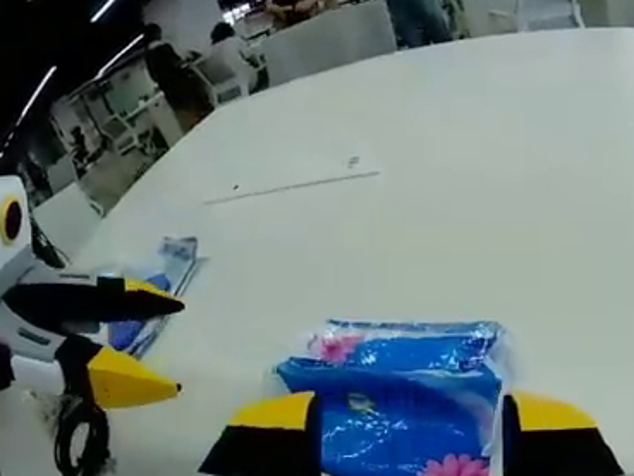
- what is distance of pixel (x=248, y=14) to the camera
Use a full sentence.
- Measured from the camera, pixel (x=248, y=14) is 315.0 cm away.
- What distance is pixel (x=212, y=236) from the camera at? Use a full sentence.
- In this image, the depth of pixel (x=212, y=236) is roughly 46.7 cm.
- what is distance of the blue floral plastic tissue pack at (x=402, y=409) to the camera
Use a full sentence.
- Looking through the camera, the blue floral plastic tissue pack at (x=402, y=409) is about 18.5 cm away.
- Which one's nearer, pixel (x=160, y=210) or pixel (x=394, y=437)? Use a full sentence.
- Of pixel (x=160, y=210) and pixel (x=394, y=437), the shallower in depth is pixel (x=394, y=437).
